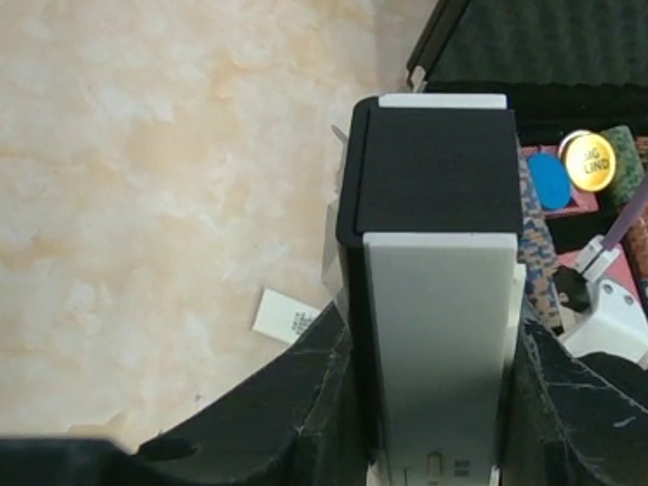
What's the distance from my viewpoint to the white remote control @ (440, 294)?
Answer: 97 millimetres.
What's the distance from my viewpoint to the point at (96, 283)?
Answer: 438 millimetres.
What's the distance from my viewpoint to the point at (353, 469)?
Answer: 103 millimetres.
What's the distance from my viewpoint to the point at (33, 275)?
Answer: 424 millimetres.
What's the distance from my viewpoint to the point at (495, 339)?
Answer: 102 millimetres.
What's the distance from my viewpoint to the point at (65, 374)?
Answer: 416 millimetres.
